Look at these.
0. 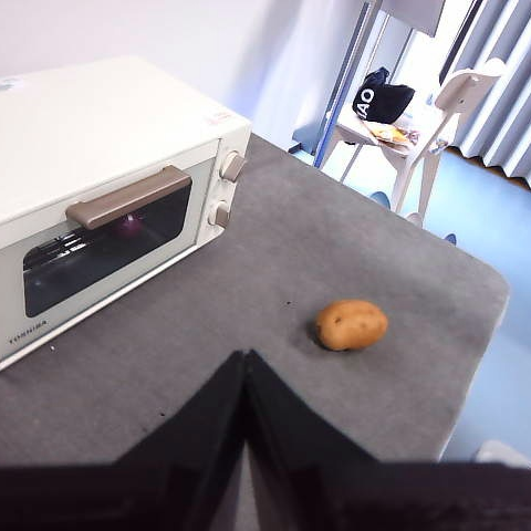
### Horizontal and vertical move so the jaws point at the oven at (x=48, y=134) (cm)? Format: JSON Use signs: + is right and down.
{"right_cm": -18.9, "down_cm": -2.0}

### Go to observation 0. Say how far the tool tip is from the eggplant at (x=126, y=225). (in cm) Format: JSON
{"value_cm": 43.3}

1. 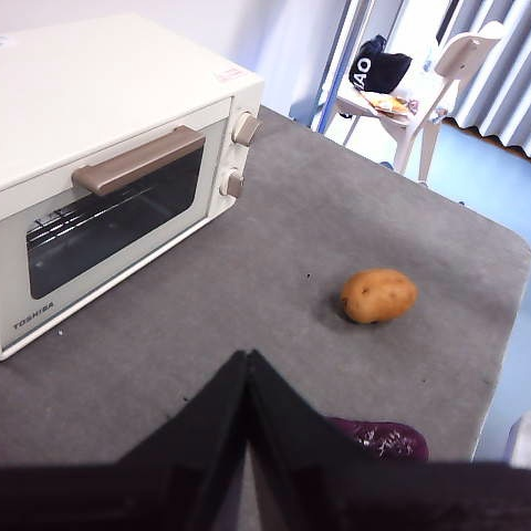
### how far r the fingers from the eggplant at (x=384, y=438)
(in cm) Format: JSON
{"value_cm": 36.3}

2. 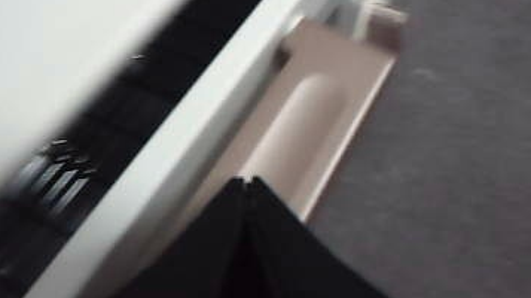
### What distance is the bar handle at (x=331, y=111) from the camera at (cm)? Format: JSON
{"value_cm": 15.0}

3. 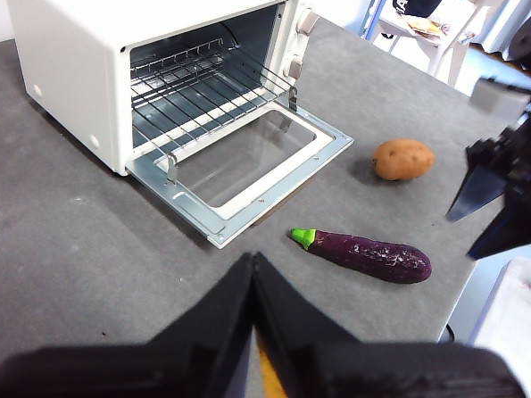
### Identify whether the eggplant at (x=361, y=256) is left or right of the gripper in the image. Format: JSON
{"value": "right"}

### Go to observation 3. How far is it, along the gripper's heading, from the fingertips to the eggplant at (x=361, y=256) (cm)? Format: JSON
{"value_cm": 31.2}

